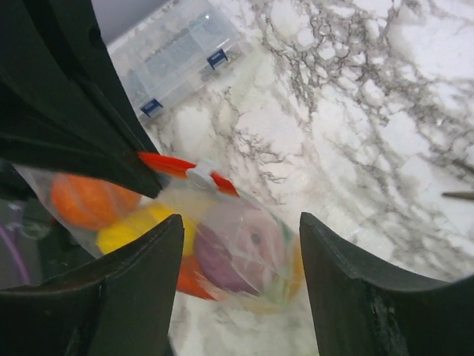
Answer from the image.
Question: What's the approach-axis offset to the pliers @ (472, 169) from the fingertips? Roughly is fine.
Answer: 13 centimetres

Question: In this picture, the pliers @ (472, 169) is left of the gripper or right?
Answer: right

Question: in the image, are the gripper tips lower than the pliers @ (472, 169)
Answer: yes

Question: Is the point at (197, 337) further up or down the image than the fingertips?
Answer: down

